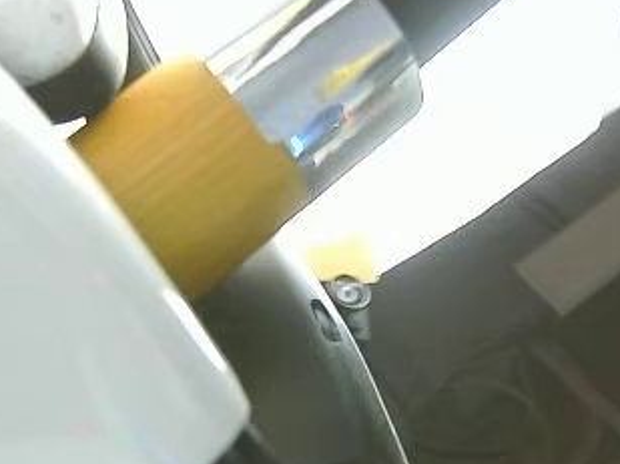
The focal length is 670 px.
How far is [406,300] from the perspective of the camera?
7.152 ft

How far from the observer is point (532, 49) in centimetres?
57.4

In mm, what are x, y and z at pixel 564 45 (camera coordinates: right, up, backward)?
(223, 164, -592)

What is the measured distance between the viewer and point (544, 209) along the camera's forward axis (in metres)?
2.190

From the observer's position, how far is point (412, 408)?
222.9 cm

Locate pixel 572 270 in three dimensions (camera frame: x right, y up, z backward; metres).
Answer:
(0.799, -0.116, -2.077)

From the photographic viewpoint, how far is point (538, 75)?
607 mm

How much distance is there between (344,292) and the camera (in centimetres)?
34.0

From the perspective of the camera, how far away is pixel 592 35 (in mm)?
600

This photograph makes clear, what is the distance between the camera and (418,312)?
2185mm

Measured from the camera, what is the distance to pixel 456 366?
221.2 cm
